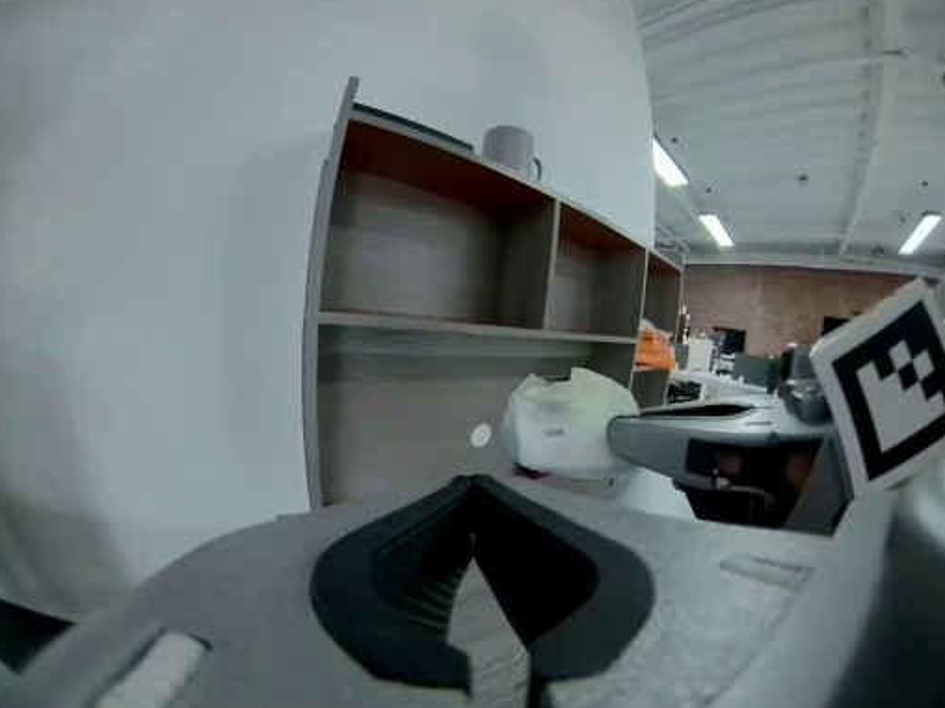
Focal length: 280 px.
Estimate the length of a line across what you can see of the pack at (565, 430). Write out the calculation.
Actual span ≈ 7.9 cm
Edges: (555, 475), (581, 368)
Span in pixels = √((581 − 555)² + (475 − 368)²) = 110 px
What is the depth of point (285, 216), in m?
0.315
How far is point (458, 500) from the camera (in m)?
0.091
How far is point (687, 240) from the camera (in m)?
3.712
